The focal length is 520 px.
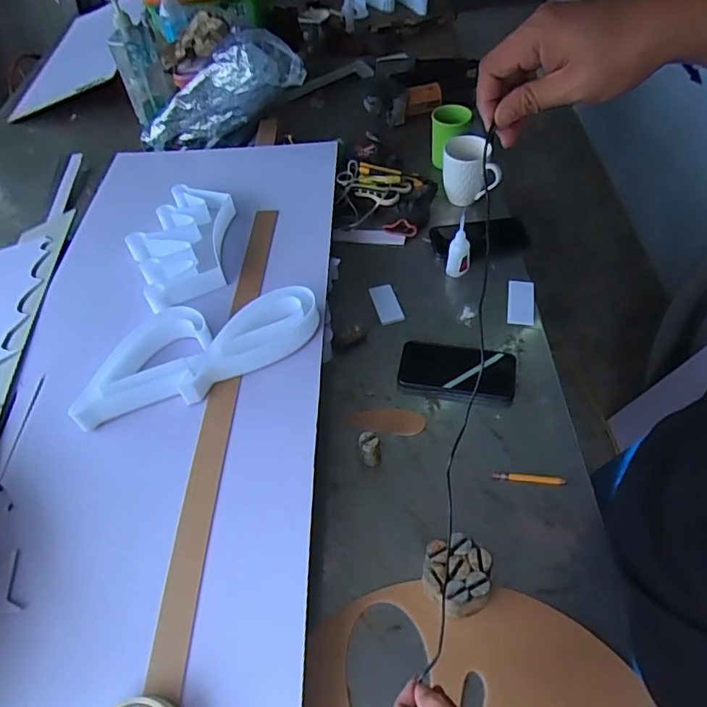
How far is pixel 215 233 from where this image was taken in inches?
34.31

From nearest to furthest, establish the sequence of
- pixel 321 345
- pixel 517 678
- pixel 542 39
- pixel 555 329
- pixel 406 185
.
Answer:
pixel 542 39
pixel 517 678
pixel 321 345
pixel 406 185
pixel 555 329

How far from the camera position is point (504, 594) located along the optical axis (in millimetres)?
570

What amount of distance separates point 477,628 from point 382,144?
2.940ft

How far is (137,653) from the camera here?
59.0 cm

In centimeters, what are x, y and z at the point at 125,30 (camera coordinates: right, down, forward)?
(-45.5, -64.5, 104.7)

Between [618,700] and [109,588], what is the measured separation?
55.9 cm

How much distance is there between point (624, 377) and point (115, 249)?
56.02 inches

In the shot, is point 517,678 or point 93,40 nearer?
point 517,678

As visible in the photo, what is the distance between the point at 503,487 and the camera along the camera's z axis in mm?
651

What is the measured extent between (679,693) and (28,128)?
1.62 meters

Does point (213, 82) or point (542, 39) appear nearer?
point (542, 39)

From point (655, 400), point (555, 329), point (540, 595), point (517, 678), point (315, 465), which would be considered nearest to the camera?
point (517, 678)

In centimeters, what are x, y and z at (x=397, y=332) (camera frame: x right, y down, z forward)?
(6.8, -3.3, 81.4)

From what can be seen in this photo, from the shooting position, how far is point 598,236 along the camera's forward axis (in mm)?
1852

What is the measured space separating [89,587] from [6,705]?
0.409 ft

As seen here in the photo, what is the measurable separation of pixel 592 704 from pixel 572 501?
0.683 feet

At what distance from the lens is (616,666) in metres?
0.53

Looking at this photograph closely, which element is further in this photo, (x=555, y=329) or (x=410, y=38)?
(x=555, y=329)

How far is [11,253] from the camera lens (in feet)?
3.03

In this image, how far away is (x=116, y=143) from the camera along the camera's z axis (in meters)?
1.20

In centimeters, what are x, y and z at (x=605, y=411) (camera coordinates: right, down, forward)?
(73.8, 17.0, 153.2)

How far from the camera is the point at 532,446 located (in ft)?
2.23
